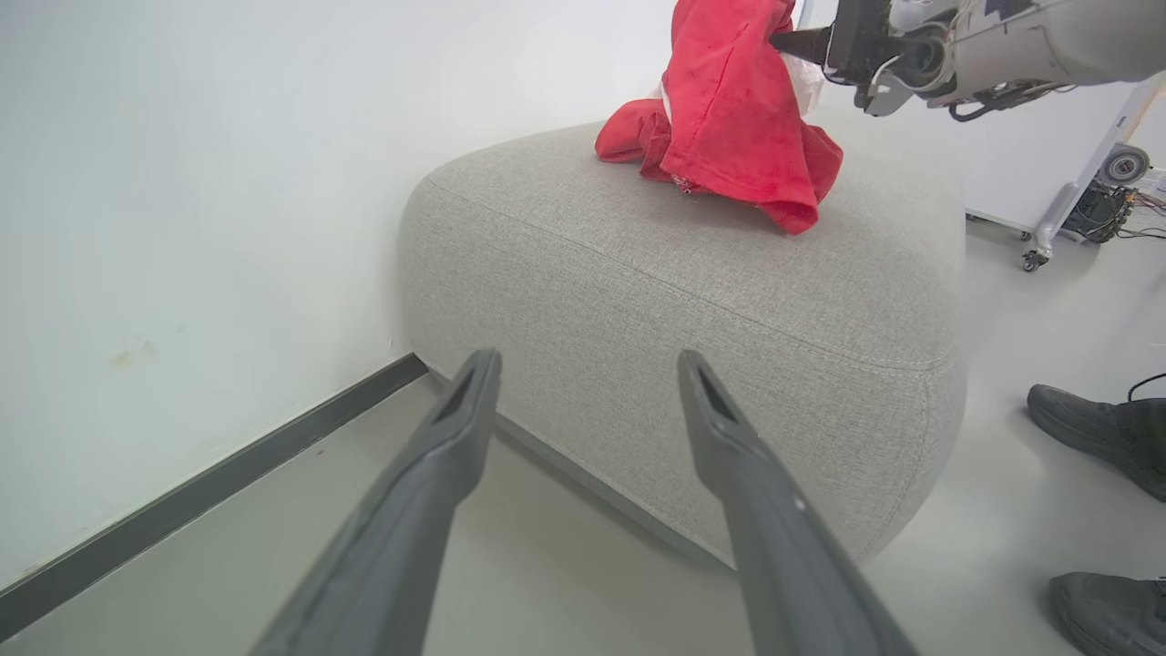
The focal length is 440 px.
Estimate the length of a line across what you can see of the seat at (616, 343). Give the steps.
True size ≈ 54.6 cm
Endpoints: (408, 344), (961, 342)
Apparent size = √((961 − 408)² + (344 − 342)²) = 553 px
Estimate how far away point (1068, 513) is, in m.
0.596
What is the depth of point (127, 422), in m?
0.402
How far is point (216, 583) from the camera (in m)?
0.440
